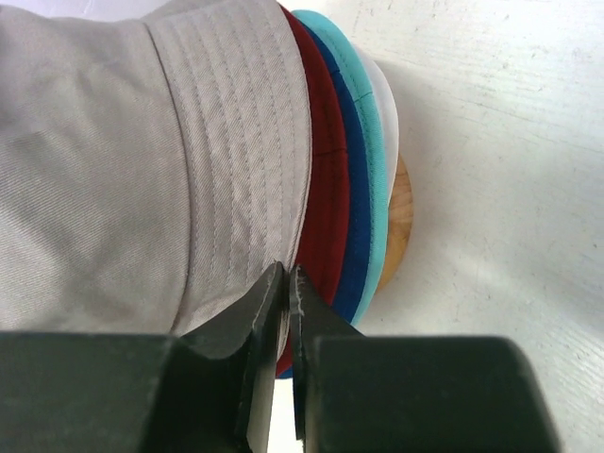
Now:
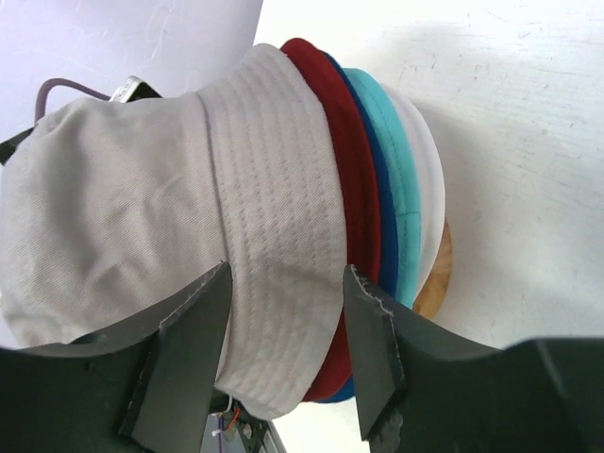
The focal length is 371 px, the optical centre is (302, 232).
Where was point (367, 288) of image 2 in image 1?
on the gripper
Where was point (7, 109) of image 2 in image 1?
out of view
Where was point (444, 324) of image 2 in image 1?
[405, 278]
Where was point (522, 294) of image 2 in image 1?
[484, 239]
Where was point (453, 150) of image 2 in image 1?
[411, 94]
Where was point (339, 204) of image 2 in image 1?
moved
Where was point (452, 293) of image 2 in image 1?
[413, 245]
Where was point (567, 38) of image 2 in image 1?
out of view
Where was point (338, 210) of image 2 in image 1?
moved
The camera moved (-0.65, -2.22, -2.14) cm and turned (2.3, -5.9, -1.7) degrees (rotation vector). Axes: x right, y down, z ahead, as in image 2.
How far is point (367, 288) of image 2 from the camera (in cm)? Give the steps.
Same point in image 1: it moves with the camera, so can't triangulate
Depth: about 11.4 cm
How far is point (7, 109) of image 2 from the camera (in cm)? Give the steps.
Same point in image 1: out of view, so can't triangulate
Depth: about 53.7 cm
